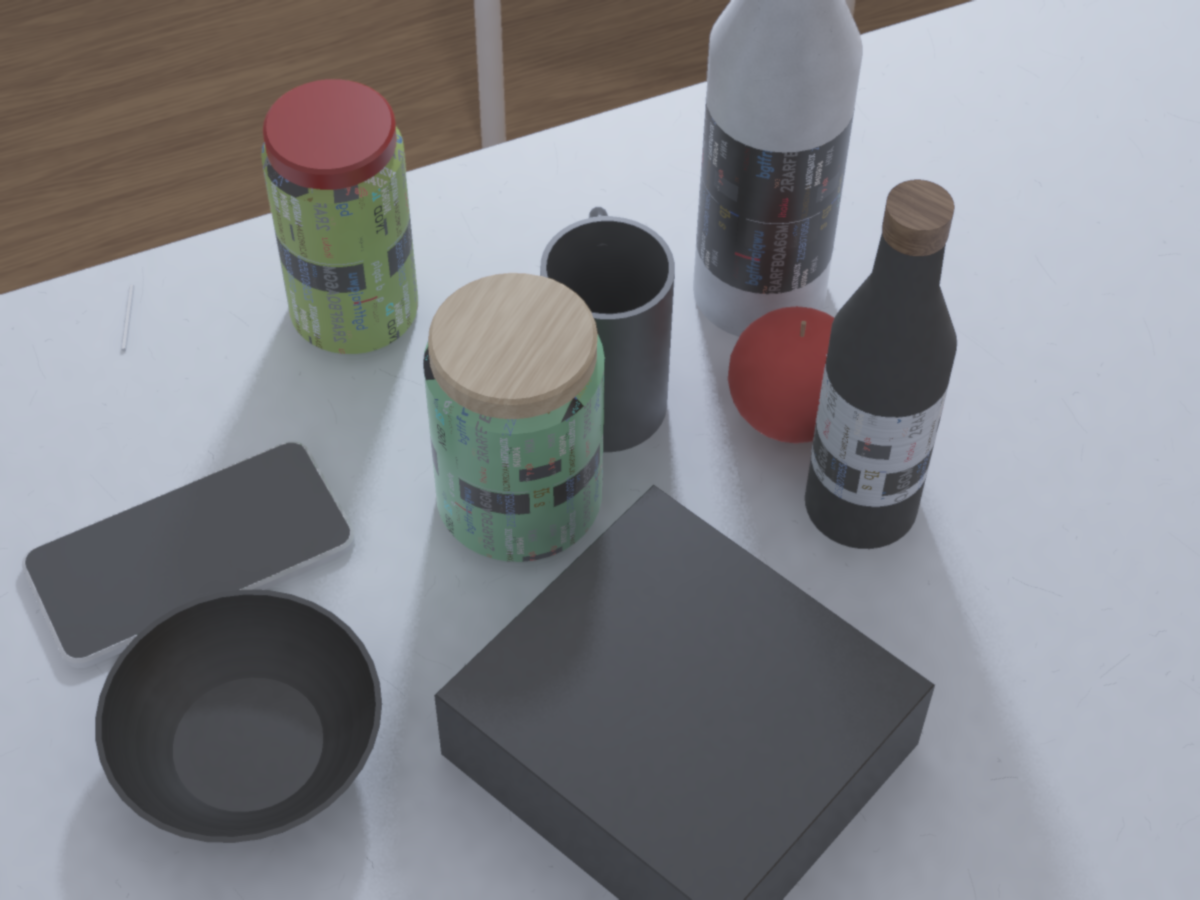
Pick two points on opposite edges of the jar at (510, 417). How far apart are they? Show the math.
Real size ≈ 8.4 cm
Edges: (428, 417), (602, 417)
Apparent size = 602 − 428 = 174 px
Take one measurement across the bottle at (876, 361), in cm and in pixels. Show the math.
Real size ≈ 5.8 cm
Edges: (827, 353), (950, 374)
Apparent size = √((950 − 827)² + (374 − 353)²) = 125 px
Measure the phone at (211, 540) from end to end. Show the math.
Real size ≈ 15.8 cm
Edges: (43, 615), (330, 488)
Apparent size = √((330 − 43)² + (615 − 488)²) = 314 px
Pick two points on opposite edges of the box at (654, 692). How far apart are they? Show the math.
Real size ≈ 17.9 cm
Edges: (537, 596), (834, 839)
Apparent size = √((834 − 537)² + (839 − 596)²) = 384 px
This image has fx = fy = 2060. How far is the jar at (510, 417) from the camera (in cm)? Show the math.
Depth = focal length × real size / apparent size = 2060 × 8.4 / 174 = 99.4 cm
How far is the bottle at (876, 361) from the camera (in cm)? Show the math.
Depth = focal length × real size / apparent size = 2060 × 5.8 / 125 = 95.6 cm
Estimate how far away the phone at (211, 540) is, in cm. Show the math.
Depth = focal length × real size / apparent size = 2060 × 15.8 / 314 = 103.7 cm
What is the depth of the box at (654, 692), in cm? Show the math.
Depth = focal length × real size / apparent size = 2060 × 17.9 / 384 = 96.0 cm
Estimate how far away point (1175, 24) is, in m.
1.299
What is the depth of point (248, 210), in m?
2.364
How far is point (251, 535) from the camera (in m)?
1.060
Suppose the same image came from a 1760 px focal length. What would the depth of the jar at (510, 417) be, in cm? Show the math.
Depth = focal length × real size / apparent size = 1760 × 8.4 / 174 = 85.0 cm
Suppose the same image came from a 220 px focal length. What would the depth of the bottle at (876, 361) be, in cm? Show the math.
Depth = focal length × real size / apparent size = 220 × 5.8 / 125 = 10.2 cm
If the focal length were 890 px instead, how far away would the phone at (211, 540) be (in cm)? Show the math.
Depth = focal length × real size / apparent size = 890 × 15.8 / 314 = 44.8 cm
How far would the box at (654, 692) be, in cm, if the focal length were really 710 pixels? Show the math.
Depth = focal length × real size / apparent size = 710 × 17.9 / 384 = 33.1 cm
